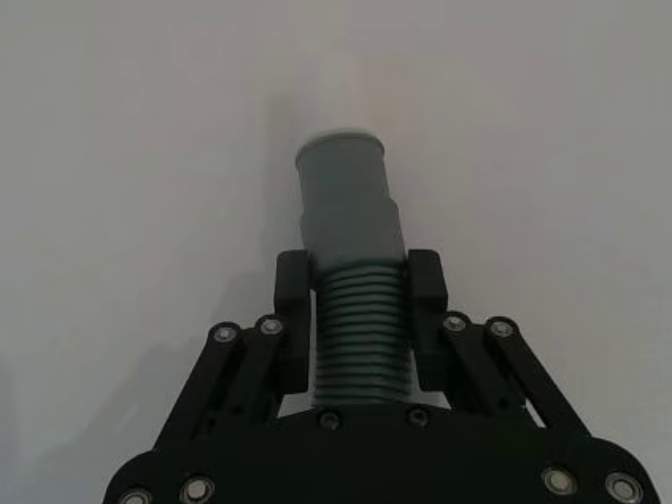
viewer distance to point (620,266)	17 cm.
depth to point (456,3)	20 cm.
camera range to point (507,272)	17 cm.
direct distance point (621,336)–point (456,3)	12 cm.
range to point (588,253)	17 cm.
point (347,174) distance from lens	17 cm.
nearer item, point (621,336) vs point (135,158)	Point (621,336).
